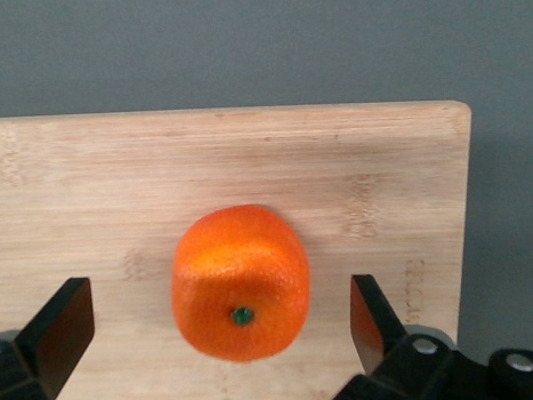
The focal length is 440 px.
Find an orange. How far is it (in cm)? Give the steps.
Pixel: (241, 284)
Opposite edges: (240, 206), (240, 360)
Size in pixels = 360 - 206 = 154 px
Actual size ≈ 7.1 cm
Depth = focal length × actual size / size in pixels = 440 × 7.1 / 154 = 20.3 cm
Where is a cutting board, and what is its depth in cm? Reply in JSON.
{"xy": [2, 207], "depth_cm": 23.8}
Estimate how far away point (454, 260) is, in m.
0.242
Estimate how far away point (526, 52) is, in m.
0.231
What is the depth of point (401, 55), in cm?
23.2
